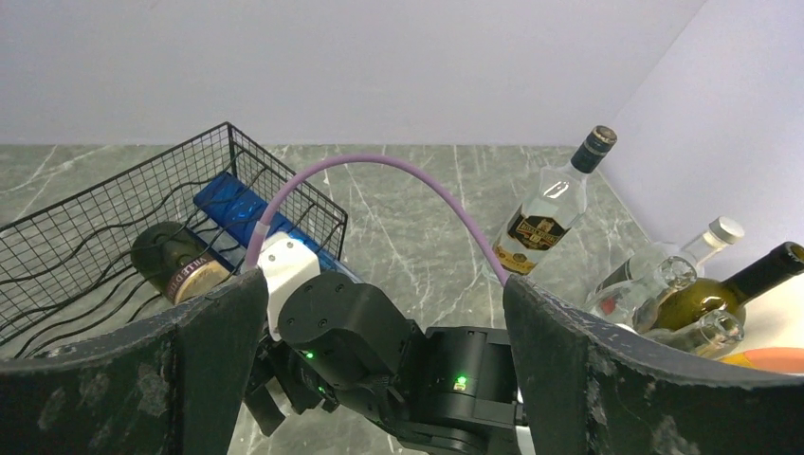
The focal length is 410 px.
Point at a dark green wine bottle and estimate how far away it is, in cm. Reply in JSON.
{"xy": [172, 260], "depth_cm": 44.9}
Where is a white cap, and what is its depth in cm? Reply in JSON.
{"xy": [724, 227], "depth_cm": 47.5}
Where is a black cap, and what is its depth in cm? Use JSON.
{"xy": [601, 139], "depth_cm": 44.6}
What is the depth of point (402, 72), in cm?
67.4
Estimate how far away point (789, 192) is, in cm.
62.8
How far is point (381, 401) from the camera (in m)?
0.271
